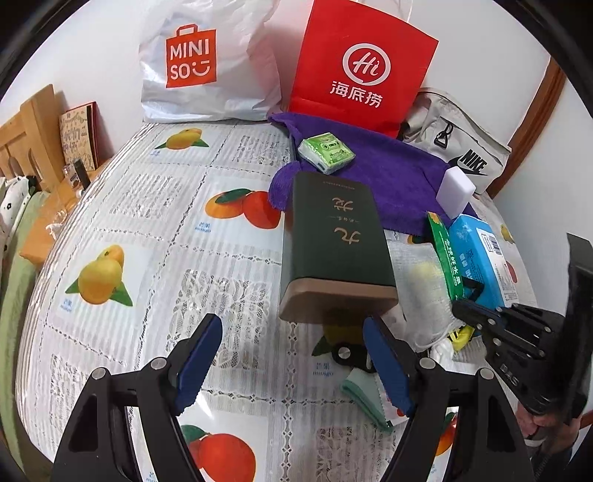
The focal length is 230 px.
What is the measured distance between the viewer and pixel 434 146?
37.4cm

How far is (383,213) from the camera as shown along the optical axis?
0.789ft

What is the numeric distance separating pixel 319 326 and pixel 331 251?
0.072m

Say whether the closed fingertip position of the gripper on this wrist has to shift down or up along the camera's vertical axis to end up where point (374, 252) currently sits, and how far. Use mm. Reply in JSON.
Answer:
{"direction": "up", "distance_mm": 38}

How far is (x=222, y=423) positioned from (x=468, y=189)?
1.316 feet

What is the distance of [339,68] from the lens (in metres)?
0.283

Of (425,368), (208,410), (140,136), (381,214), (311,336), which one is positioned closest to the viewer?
(425,368)

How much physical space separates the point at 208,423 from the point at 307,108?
473 millimetres

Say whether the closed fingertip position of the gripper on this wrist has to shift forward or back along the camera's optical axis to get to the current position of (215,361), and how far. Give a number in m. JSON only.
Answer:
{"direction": "forward", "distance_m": 0.022}

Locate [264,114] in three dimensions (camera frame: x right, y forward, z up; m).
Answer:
(-0.049, 0.332, 0.245)

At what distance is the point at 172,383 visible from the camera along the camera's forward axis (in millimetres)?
63

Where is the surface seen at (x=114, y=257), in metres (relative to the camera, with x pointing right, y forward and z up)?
(-0.175, 0.173, 0.000)

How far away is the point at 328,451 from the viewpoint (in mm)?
128

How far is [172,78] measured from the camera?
0.227 m

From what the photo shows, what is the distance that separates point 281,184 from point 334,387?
196 millimetres

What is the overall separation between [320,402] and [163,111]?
465 millimetres

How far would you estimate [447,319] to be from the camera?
17.6cm

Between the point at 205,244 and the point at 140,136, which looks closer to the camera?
the point at 205,244

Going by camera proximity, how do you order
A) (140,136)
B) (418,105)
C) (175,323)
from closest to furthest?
(175,323), (140,136), (418,105)

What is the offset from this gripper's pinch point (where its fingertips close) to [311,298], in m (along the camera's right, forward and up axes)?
(0.012, 0.012, 0.009)

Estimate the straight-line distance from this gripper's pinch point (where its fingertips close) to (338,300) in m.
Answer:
0.034

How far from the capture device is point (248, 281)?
0.638 feet

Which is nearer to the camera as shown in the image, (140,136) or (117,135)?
(140,136)

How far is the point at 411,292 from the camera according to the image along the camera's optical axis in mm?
196

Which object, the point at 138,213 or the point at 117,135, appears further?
the point at 117,135

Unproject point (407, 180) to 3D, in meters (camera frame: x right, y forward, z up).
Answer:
(0.199, 0.346, 0.134)

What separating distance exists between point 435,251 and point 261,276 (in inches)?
7.63
